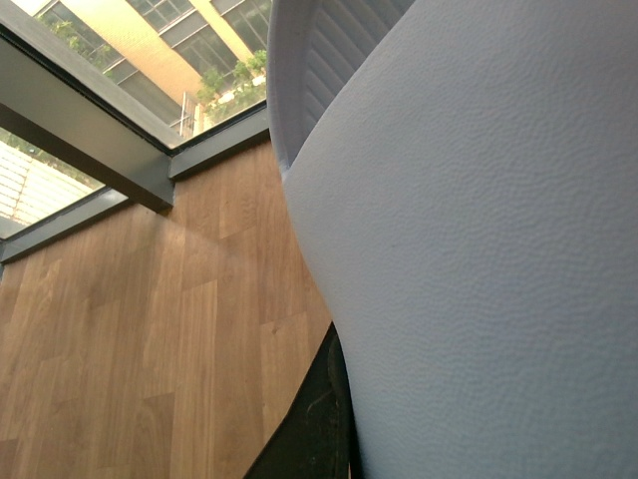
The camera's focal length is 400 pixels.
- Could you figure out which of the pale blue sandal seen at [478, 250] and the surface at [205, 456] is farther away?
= surface at [205, 456]
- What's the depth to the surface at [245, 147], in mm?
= 1023
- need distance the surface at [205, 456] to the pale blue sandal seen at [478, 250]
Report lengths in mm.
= 776
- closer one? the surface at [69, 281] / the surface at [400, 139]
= surface at [400, 139]
